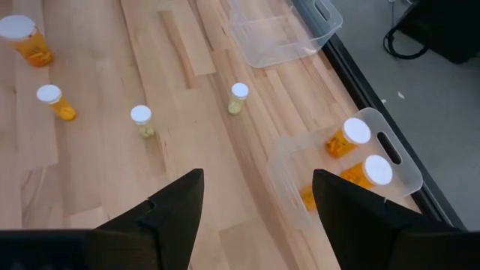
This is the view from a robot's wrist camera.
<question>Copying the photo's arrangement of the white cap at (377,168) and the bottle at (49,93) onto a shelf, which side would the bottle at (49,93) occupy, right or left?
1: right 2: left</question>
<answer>2: left</answer>
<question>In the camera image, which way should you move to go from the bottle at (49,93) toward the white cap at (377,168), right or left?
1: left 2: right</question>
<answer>2: right</answer>
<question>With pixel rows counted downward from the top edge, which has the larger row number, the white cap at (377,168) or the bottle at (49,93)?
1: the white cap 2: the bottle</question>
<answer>1: the white cap</answer>
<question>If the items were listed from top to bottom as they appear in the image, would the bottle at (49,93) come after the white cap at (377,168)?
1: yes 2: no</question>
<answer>2: no</answer>
